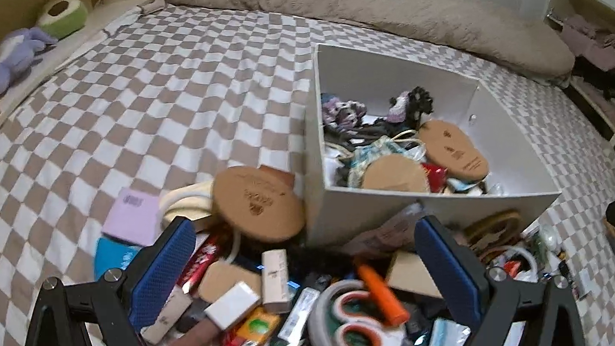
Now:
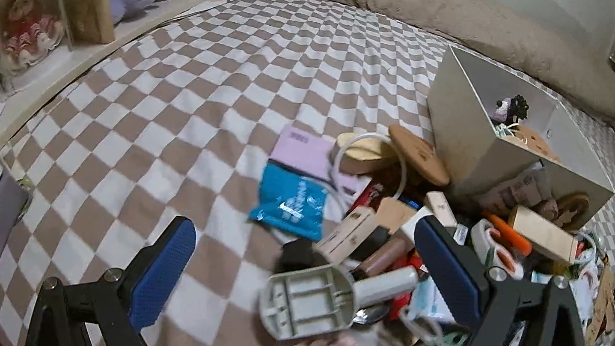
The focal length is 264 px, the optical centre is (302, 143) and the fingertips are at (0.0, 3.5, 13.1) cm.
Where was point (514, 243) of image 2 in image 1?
[382, 308]
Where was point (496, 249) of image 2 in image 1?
[347, 325]
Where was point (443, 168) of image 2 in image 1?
[297, 211]
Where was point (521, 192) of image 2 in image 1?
[398, 238]
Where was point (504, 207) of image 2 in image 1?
[381, 253]
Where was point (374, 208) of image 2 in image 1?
[197, 279]
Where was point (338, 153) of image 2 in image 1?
[156, 220]
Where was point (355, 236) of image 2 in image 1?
[165, 316]
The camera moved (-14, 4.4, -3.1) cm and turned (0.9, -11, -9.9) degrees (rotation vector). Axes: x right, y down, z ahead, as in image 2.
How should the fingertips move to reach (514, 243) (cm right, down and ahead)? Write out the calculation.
Match in image 1: (382, 308)
Lens distortion: too large to triangulate
Depth by eye ≈ 18.3 cm
Right of the camera ≈ 21.0 cm
Down from the camera ≈ 9.9 cm
From the fingertips = (right, down, depth) - fingertips = (21.0, 9.9, 18.3) - (0.0, 3.5, 13.1) = (21.0, 6.4, 5.2) cm
Would the fingertips close on that exact spot? no
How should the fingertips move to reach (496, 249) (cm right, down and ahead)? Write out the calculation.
Match in image 1: (347, 325)
Lens distortion: too large to triangulate
Depth by eye ≈ 17.9 cm
Right of the camera ≈ 17.9 cm
Down from the camera ≈ 9.8 cm
From the fingertips = (right, down, depth) - fingertips = (17.9, 9.8, 17.9) - (0.0, 3.5, 13.1) = (17.9, 6.3, 4.8) cm
Would the fingertips close on that exact spot? no
